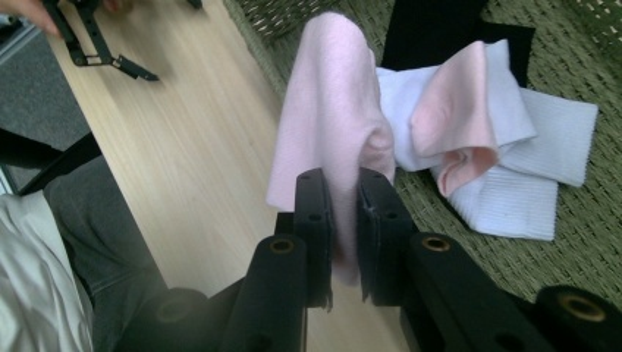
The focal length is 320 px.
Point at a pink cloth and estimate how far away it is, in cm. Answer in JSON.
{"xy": [335, 137], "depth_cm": 11.0}
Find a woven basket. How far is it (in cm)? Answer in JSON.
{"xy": [575, 65], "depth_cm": 27.0}
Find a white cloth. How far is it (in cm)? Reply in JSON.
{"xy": [46, 310], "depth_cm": 36.3}
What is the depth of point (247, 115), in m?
0.32
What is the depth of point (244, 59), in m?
0.32
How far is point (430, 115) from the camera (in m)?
0.25
